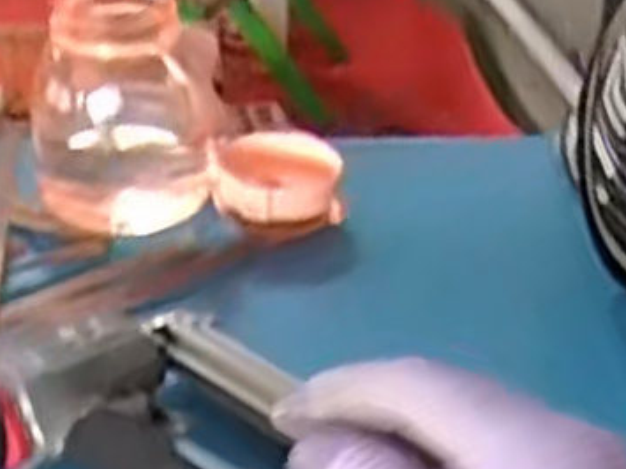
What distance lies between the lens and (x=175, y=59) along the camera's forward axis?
812 mm

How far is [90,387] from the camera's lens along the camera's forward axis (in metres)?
0.617

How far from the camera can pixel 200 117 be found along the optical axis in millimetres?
843

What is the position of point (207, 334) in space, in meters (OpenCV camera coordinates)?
(-0.058, 0.054, 0.682)

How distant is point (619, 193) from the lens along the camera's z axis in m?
0.811

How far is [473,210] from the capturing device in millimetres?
817

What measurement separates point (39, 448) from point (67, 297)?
20.4 cm

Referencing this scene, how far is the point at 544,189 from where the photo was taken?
0.801 meters

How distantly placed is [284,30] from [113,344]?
1.652 m

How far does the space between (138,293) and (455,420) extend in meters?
0.491

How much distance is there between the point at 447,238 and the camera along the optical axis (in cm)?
81.2

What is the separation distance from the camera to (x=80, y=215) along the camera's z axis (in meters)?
0.855

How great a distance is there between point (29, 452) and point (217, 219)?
0.980 ft

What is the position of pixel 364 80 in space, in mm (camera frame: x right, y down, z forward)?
(87, -265, 2196)

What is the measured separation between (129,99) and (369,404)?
2.126 ft

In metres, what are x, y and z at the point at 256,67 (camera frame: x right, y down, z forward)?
(-0.094, -0.275, 2.099)

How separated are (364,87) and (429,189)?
4.466 feet

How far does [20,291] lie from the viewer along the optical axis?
2.581 ft
